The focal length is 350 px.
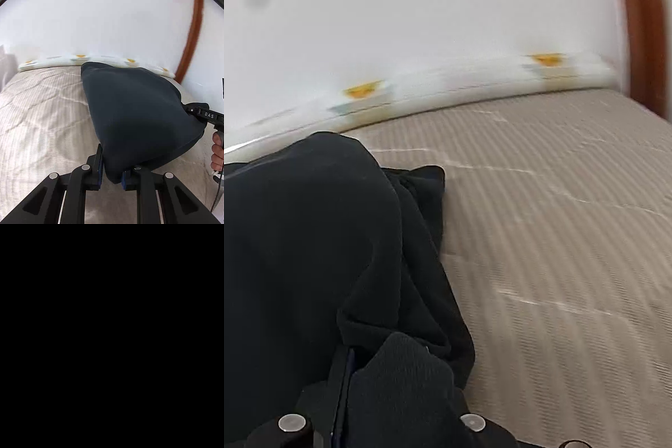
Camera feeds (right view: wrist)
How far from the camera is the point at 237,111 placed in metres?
0.421

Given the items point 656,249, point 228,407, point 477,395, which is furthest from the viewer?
point 656,249

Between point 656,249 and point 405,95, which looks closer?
point 656,249

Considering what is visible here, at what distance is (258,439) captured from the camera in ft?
0.194

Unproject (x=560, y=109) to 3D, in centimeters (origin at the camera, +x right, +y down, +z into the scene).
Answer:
(14.2, -14.0, 40.1)

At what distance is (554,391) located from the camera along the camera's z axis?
0.143m

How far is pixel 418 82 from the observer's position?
1.406 feet

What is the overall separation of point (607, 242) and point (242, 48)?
1.575 ft

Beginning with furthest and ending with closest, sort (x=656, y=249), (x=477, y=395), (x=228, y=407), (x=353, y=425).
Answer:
(x=656, y=249) > (x=477, y=395) > (x=228, y=407) > (x=353, y=425)

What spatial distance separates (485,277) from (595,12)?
49.1cm

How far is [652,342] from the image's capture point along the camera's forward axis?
6.18 inches

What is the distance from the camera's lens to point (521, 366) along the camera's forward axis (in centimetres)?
15.4

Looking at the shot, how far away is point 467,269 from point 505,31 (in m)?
0.391

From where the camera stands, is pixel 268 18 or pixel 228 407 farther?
pixel 268 18

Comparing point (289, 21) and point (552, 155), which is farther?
point (289, 21)

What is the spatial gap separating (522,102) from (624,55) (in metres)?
0.248

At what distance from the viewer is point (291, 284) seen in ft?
0.445

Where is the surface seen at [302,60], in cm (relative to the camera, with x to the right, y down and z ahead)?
(-18.3, -22.8, 41.1)

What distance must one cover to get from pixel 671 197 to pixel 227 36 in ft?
1.772

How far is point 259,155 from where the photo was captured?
411mm

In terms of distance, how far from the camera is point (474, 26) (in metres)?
0.435

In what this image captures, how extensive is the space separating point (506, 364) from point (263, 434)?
11.9 cm

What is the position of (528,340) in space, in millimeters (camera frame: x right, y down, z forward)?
(42, 56, 166)
